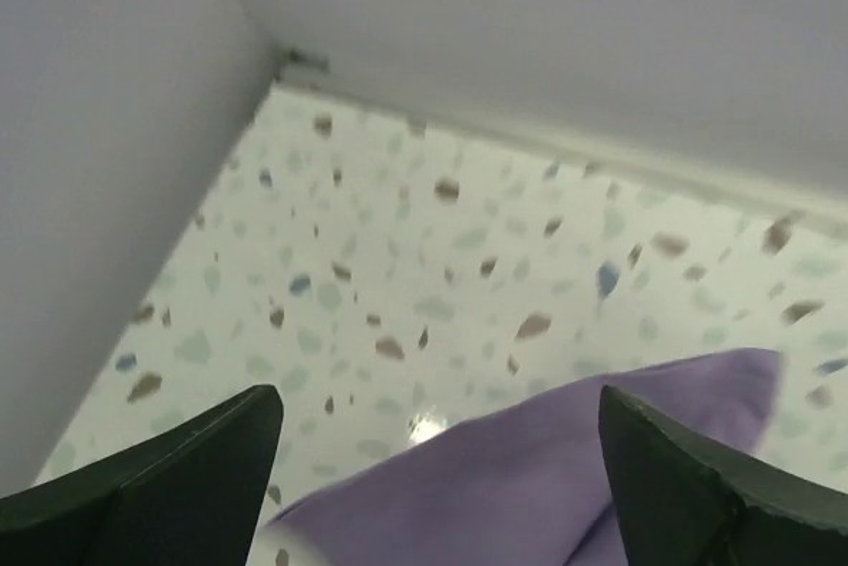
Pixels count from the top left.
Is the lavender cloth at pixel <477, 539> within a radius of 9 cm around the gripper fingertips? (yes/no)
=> no
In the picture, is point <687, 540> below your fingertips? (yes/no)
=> yes
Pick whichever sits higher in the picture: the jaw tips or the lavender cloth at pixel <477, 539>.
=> the jaw tips
